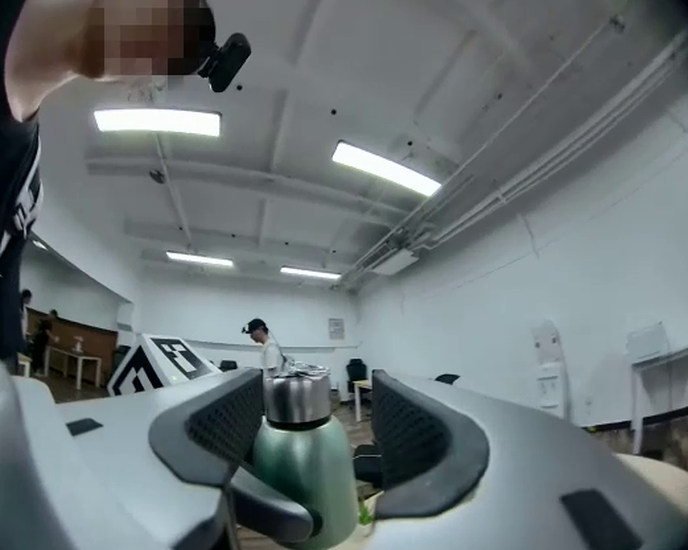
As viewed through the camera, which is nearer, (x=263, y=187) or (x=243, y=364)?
(x=263, y=187)

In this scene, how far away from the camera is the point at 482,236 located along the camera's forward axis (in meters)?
2.64

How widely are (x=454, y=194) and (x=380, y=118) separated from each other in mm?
1428

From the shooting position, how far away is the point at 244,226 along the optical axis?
130.63 inches

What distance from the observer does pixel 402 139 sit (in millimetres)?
2254

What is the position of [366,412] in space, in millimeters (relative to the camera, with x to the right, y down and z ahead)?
(505, 2727, 3565)

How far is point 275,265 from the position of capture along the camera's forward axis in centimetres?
450.5

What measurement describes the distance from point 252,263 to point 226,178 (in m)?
2.37

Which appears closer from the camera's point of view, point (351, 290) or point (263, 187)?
point (263, 187)

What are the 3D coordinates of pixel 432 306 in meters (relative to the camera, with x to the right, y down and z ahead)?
(1.527, 0.540, 3.347)

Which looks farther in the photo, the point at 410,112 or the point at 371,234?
the point at 371,234

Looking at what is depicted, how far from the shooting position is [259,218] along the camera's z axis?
10.507 ft

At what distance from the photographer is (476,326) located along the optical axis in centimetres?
257.5

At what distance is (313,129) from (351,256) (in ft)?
9.24

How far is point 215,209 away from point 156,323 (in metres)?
3.03

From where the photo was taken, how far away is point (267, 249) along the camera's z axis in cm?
373.0

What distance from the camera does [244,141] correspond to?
78.76 inches
